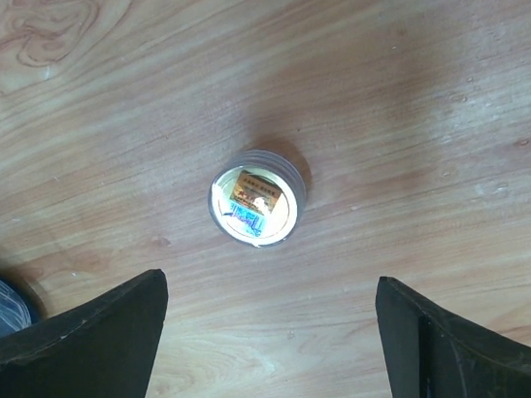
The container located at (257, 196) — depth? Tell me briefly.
6.6 inches, roughly.

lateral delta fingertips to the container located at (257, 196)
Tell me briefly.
About 0.2 inches left.

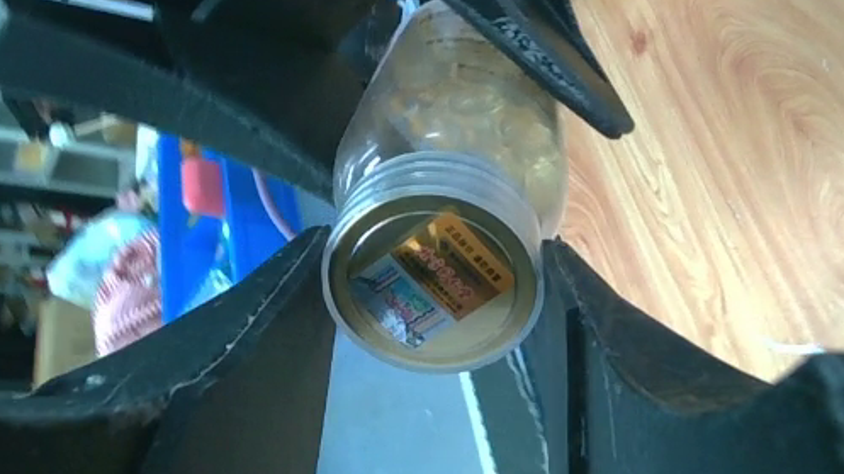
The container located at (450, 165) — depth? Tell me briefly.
5.1 inches, roughly.

